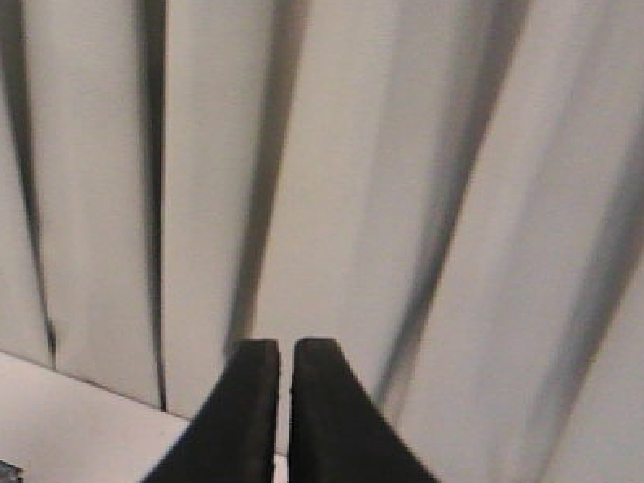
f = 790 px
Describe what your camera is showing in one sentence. Two black gripper fingers point up from the bottom of the view towards a pale, pleated curtain hanging behind a white surface, with a small dark object partly visible in the lower left corner.
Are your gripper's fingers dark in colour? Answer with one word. Yes
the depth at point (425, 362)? 60.0cm
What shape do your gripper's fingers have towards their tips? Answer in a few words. Tapered, with blunt ends
